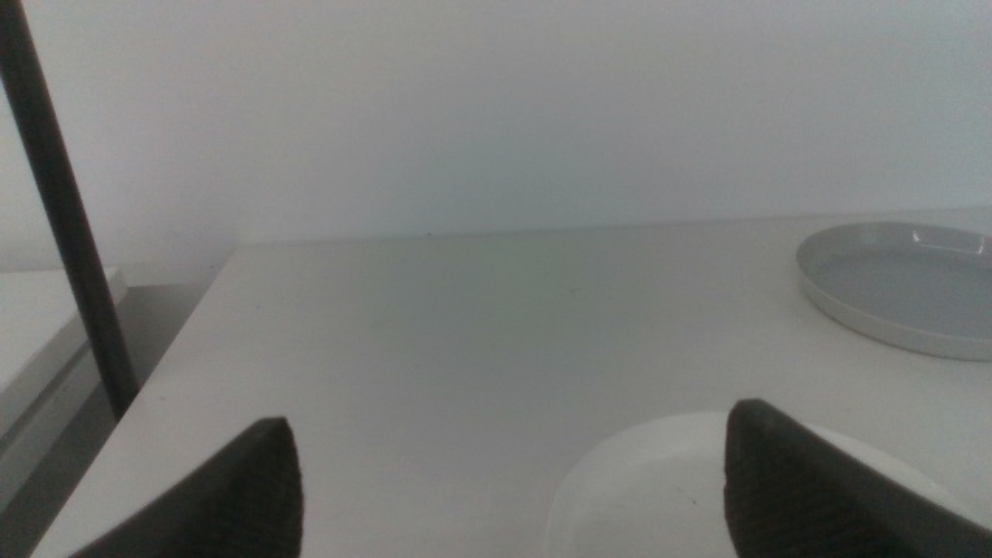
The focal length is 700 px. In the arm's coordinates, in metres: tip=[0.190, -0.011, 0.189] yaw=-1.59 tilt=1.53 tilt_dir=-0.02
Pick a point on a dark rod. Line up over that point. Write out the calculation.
Dark rod: pixel (25, 86)
Where the gripper would land: below the image
Offset right in the image ≈ -0.239 m
Offset up in the image ≈ 0.270 m
Image right, in the arm's axes = (cos(yaw), sin(yaw)) = (cos(-1.59), sin(-1.59)) = (-0.019, -1.000)
Image up, in the arm's axes = (-sin(yaw), cos(yaw)) = (1.000, -0.019)
Move = offset right × image right + offset up × image up = -0.239 × (-0.019, -1.000) + 0.270 × (1.000, -0.019) = (0.275, 0.234) m
New position = tip + move = (0.190, -0.011) + (0.275, 0.234) = (0.465, 0.223) m
Distance to move = √(0.275² + 0.234²) = 0.361 m
Lined up before moving (within 0.02 m)? 0.361 ≥ 0.02, so no
